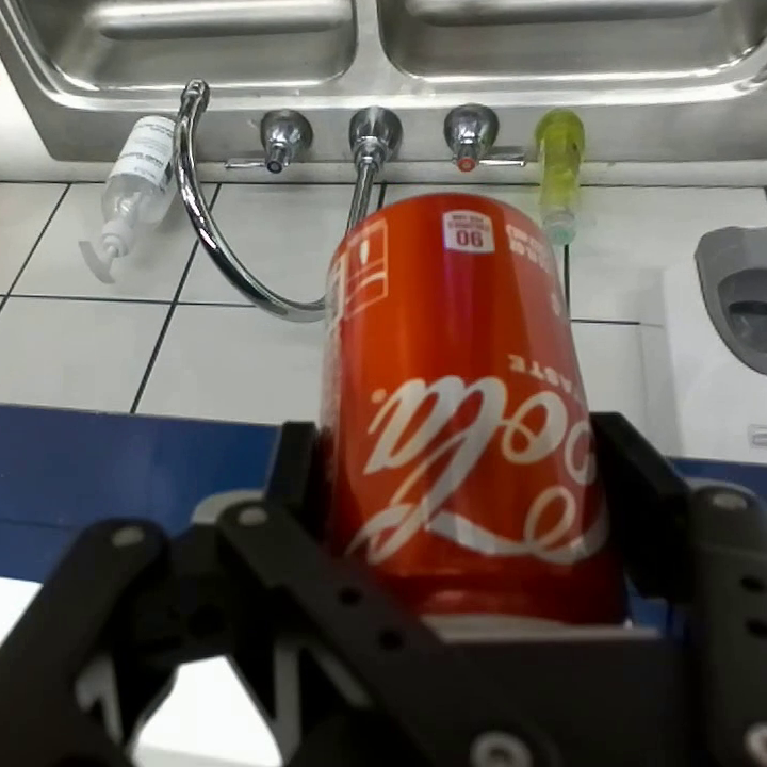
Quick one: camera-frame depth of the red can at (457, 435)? About 13.5 cm from the camera.
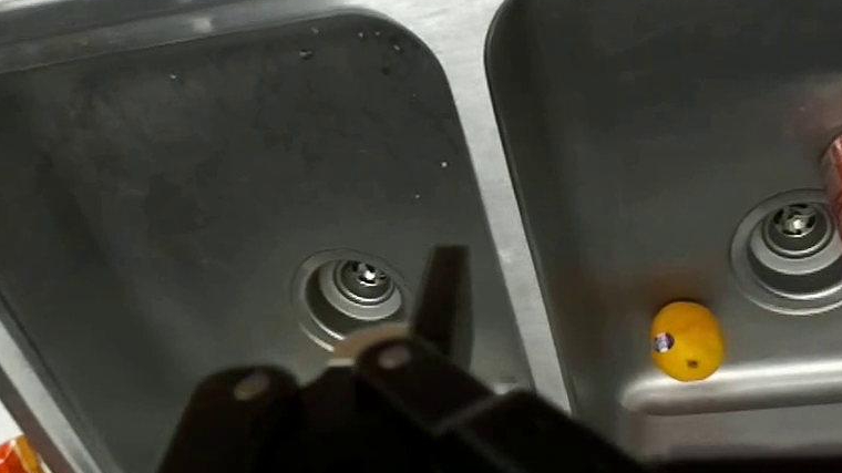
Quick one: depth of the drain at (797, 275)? About 66.5 cm from the camera.
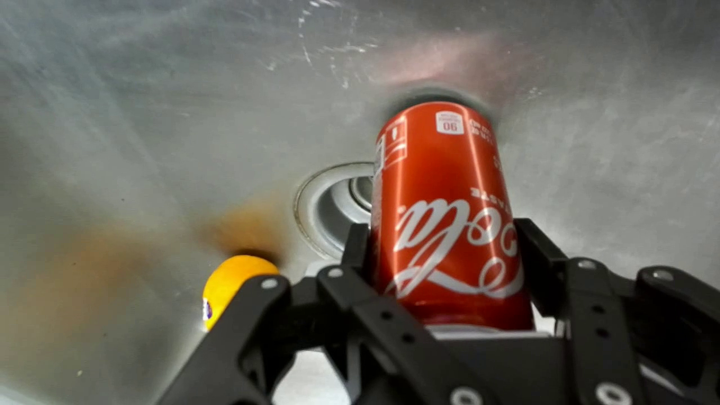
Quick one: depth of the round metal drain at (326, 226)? About 29.0 cm from the camera.
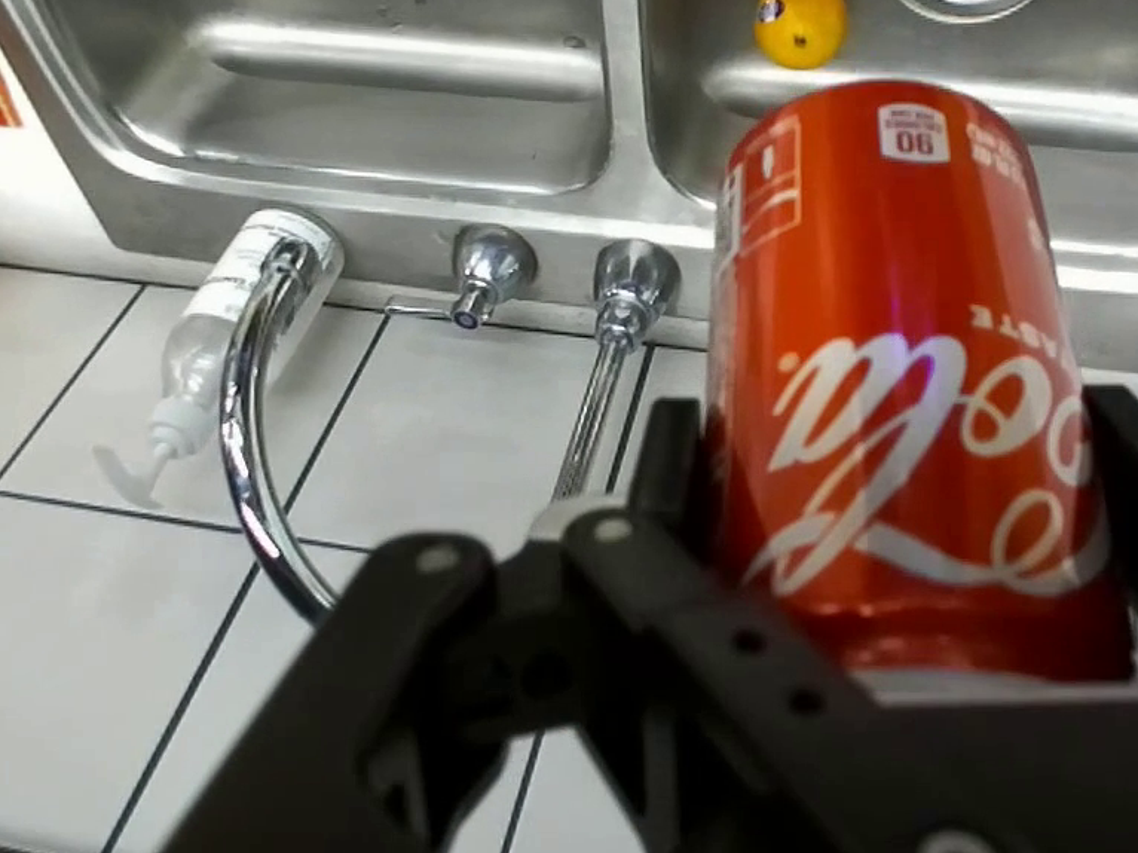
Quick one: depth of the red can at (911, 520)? About 12.8 cm from the camera.
